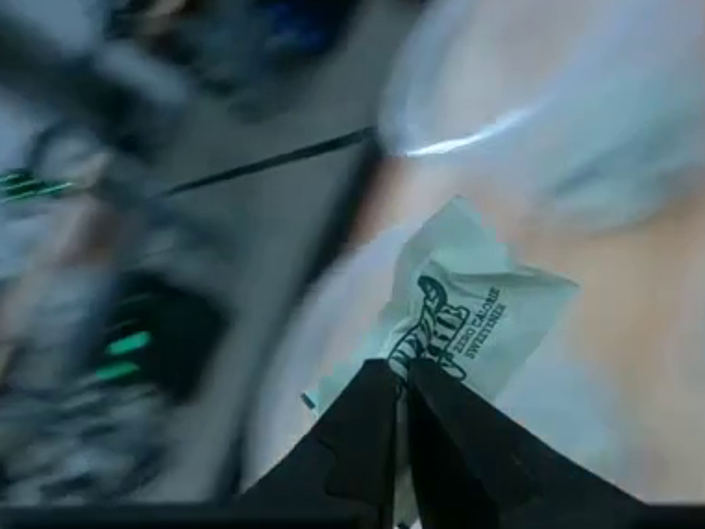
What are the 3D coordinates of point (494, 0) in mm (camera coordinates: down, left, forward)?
(-105, -57, 241)

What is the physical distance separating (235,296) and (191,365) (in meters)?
0.397

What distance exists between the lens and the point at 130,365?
2.893 metres

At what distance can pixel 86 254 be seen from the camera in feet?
9.767

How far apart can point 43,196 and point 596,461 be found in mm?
3215

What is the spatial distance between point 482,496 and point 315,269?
33.7cm

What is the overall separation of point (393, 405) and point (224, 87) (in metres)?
3.577

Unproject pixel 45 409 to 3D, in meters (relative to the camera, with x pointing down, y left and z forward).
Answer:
(0.675, 1.425, 2.742)

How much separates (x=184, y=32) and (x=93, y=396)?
6.349 ft

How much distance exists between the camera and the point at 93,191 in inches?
120.95

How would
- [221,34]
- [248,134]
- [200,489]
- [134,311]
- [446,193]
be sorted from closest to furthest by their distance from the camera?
[446,193]
[200,489]
[134,311]
[221,34]
[248,134]

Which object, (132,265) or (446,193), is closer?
(446,193)

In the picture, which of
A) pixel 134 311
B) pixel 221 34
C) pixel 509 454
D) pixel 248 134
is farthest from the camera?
pixel 248 134

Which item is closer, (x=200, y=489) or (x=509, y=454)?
(x=509, y=454)

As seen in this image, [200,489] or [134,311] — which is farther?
[134,311]

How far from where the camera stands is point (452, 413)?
3.23 inches

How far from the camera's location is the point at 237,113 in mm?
3500

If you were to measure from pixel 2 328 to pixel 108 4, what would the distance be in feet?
5.762

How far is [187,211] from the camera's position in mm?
3286

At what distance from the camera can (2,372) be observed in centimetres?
269.5

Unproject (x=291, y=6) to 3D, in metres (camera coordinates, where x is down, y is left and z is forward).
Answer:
(-1.290, 0.306, 3.033)

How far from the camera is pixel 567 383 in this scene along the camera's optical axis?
0.220 m

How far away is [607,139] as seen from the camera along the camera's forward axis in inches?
7.58
